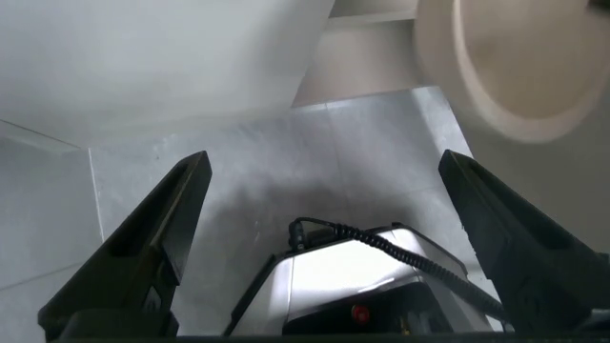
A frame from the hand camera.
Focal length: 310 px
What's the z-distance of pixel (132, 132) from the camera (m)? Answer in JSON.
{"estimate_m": 0.508}

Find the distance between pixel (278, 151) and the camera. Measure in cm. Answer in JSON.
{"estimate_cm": 72.6}

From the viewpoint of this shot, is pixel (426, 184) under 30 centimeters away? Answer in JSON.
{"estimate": false}

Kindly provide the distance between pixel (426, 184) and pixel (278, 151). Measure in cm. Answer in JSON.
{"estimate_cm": 37.9}

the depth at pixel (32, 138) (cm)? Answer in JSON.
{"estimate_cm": 42.6}

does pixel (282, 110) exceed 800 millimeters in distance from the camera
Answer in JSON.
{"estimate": false}

